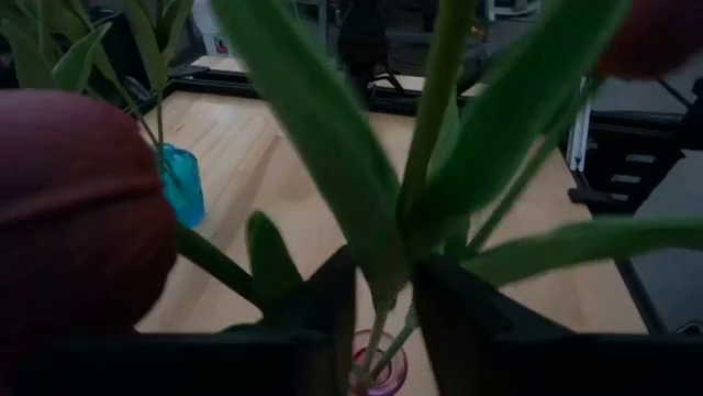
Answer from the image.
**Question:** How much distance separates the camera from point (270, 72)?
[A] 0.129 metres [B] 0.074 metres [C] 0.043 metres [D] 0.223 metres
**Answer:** [B]

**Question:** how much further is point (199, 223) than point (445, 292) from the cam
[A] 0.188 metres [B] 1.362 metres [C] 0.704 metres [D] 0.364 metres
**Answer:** [D]

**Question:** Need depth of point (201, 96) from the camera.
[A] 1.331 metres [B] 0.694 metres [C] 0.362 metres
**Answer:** [B]

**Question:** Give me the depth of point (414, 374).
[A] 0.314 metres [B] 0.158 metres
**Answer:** [A]

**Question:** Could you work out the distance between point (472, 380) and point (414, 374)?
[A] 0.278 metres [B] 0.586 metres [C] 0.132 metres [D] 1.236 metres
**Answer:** [A]

